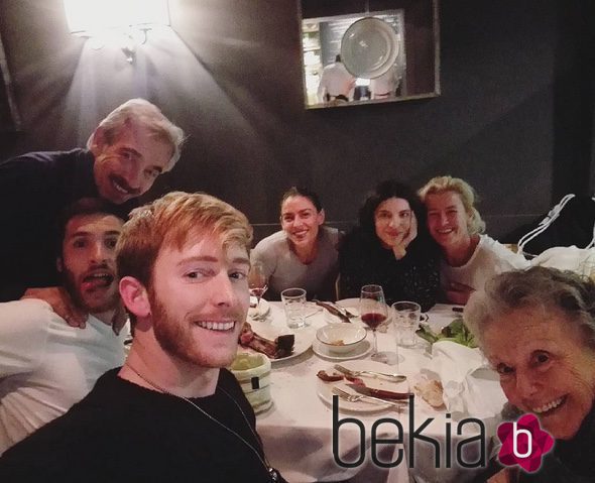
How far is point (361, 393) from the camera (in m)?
1.271
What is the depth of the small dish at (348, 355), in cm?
150.0
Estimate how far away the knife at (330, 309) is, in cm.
181.8
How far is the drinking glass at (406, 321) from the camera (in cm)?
152.6
